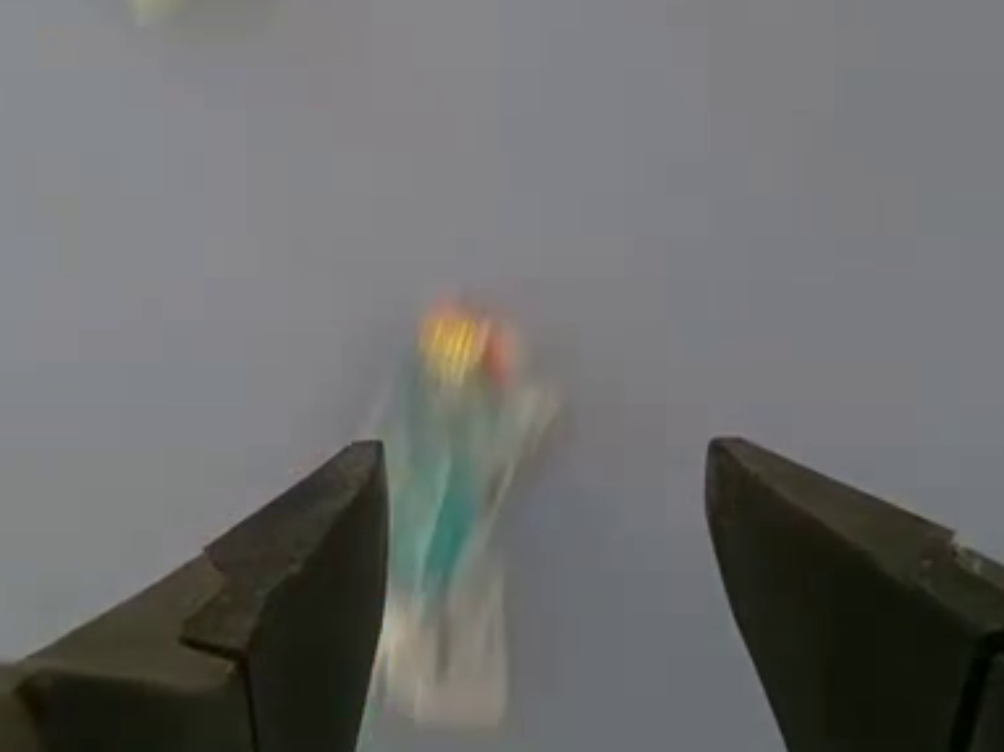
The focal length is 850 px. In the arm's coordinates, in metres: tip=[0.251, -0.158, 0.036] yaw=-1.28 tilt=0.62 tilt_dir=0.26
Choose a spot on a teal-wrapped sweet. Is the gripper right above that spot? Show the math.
Teal-wrapped sweet: at (454, 501)
Going straight down, the gripper lands at: (515, 509)
Error right in the image ~ -0.011 m
Error up in the image ~ 0.000 m
Image right, in the arm's axes = (cos(yaw), sin(yaw)) = (cos(-1.28), sin(-1.28)) = (0.287, -0.958)
Image up, in the arm's axes = (-sin(yaw), cos(yaw)) = (0.958, 0.287)
Move = error right * image right + error up * image up = -0.011 * (0.287, -0.958) + 0.000 * (0.958, 0.287) = (-0.003, 0.011) m
Goal = tip + move = (0.251, -0.158) + (-0.003, 0.011) = (0.248, -0.147) m
Length of the move = sqrt((-0.003)**2 + 0.011**2) = 0.011 m
Lined up (within 0.02 m)? 0.011 < 0.02, so yes
